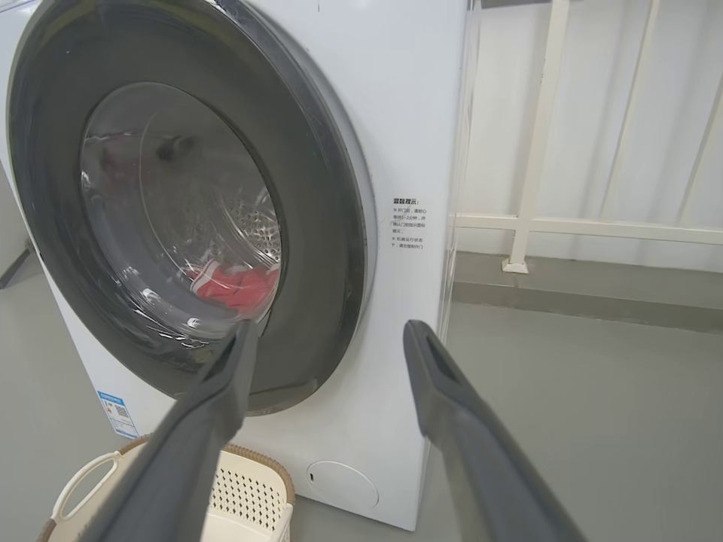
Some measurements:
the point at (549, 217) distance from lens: 1071 millimeters
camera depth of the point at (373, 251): 349 millimeters
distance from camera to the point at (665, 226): 1004 millimeters
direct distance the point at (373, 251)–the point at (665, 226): 1008 millimeters
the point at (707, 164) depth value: 938 millimeters
